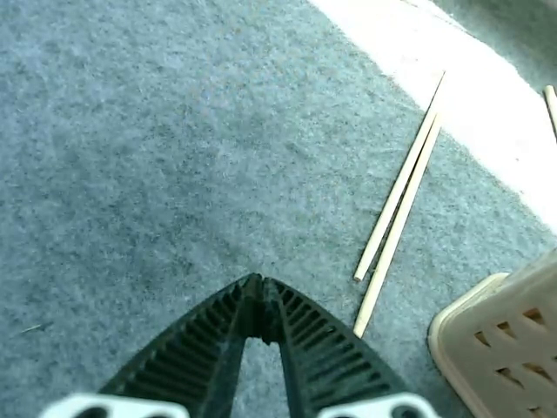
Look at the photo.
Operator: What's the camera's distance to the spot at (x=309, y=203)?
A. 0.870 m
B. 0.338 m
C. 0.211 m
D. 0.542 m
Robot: C.
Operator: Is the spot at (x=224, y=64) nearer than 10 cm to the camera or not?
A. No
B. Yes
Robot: A.
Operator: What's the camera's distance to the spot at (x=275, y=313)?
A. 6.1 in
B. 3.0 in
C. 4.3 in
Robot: C.
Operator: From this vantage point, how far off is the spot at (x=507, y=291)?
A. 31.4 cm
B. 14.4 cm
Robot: B.
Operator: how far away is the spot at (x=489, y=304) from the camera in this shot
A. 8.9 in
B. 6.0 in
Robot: B.
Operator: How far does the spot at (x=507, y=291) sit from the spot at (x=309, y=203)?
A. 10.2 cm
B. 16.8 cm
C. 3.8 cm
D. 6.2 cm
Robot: A.
